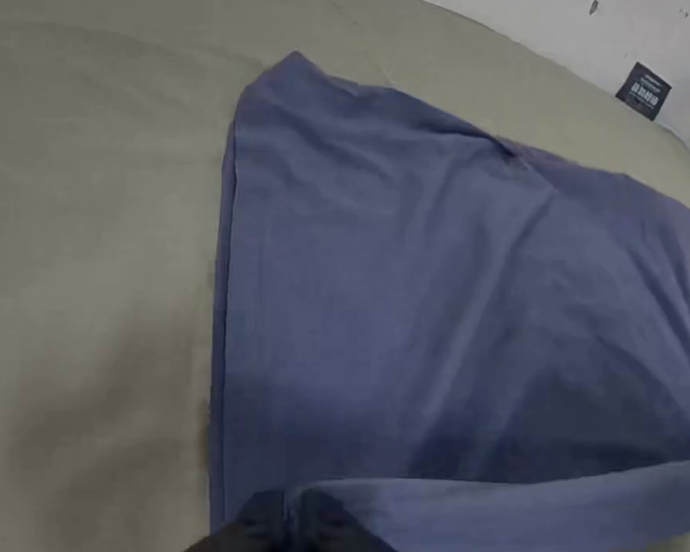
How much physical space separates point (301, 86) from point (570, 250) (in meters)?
0.291

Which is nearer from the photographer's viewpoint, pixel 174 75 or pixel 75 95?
pixel 75 95

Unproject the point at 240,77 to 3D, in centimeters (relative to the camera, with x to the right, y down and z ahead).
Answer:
(-9.3, -18.7, 38.1)

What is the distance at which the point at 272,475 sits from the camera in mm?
186

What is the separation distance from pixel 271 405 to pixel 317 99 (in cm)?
28.6

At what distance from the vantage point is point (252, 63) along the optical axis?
0.407 metres

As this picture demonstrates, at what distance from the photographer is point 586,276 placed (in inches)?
14.65

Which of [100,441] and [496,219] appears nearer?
[100,441]

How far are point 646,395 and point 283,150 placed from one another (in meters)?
0.354

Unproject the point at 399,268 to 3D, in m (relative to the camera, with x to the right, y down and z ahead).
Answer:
(0.036, -0.005, 0.293)

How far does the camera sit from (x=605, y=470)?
0.828 ft

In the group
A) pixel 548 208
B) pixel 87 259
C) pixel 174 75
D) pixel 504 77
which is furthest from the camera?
pixel 504 77

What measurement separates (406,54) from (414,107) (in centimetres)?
19.3

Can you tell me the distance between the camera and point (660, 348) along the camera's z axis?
1.167ft

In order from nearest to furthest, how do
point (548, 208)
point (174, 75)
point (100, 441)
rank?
point (100, 441) < point (174, 75) < point (548, 208)

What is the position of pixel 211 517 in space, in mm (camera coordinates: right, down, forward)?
(-56, 104, 167)

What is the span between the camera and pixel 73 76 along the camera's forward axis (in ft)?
1.035

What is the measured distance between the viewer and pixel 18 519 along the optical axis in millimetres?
133

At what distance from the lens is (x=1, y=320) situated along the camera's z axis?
0.181 metres

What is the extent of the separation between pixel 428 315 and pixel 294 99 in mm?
226

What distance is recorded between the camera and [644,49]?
3.263ft

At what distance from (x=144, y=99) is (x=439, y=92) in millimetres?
341

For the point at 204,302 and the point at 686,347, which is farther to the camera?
the point at 686,347
